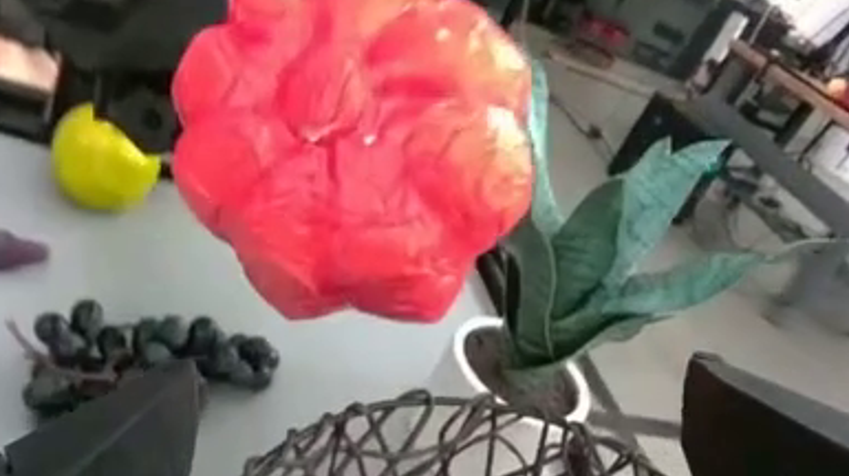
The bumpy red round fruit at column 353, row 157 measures 6.5 centimetres across.
